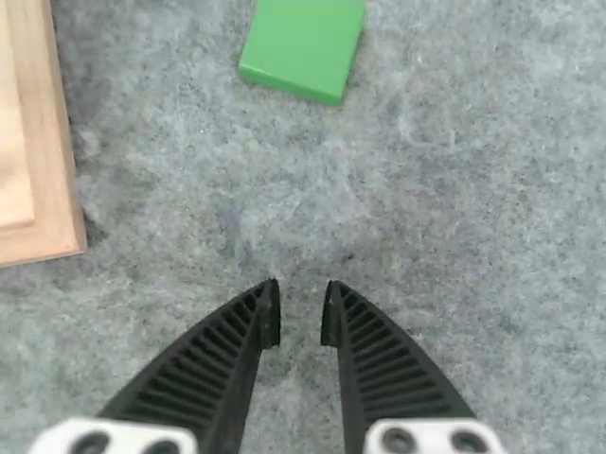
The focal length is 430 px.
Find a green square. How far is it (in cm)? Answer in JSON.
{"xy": [303, 42], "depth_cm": 14.3}
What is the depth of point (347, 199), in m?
0.151
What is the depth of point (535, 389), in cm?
15.6
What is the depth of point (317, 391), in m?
0.143
